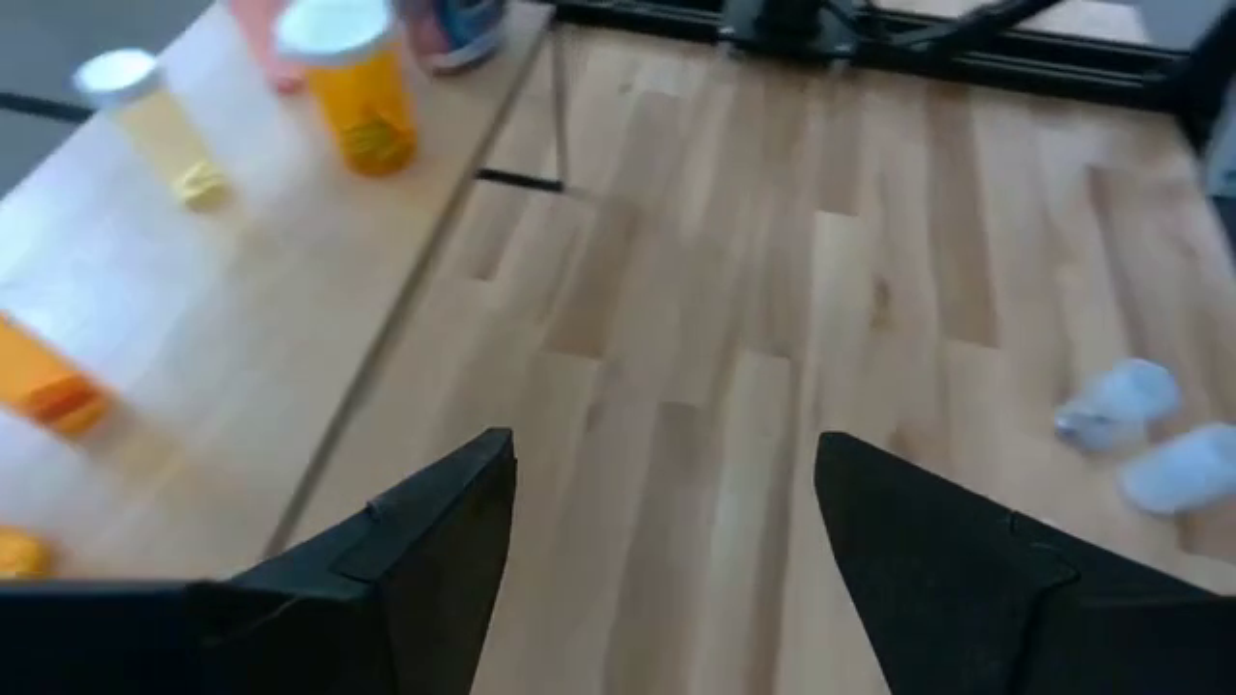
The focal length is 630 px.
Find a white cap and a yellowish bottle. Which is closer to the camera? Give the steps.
White cap: at (118, 76), depth: about 23.7 cm
Yellowish bottle: at (49, 392), depth: about 21.1 cm
Comparison: 21.1 < 23.7
Closer: yellowish bottle
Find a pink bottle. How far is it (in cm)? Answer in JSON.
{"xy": [259, 31], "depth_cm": 30.3}
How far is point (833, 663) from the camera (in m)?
0.325
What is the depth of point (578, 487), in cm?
37.3
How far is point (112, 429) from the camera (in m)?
0.226
